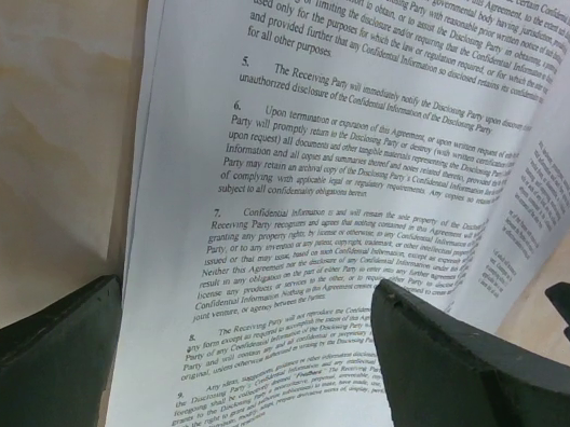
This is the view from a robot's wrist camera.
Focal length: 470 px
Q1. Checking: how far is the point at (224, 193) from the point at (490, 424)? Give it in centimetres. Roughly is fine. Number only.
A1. 11

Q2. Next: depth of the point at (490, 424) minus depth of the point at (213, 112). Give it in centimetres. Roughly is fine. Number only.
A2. -7

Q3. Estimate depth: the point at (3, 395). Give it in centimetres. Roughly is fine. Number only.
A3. 7

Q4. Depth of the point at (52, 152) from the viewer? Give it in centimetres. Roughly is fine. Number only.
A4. 12

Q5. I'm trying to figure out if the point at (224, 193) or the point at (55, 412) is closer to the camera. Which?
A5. point at (55, 412)

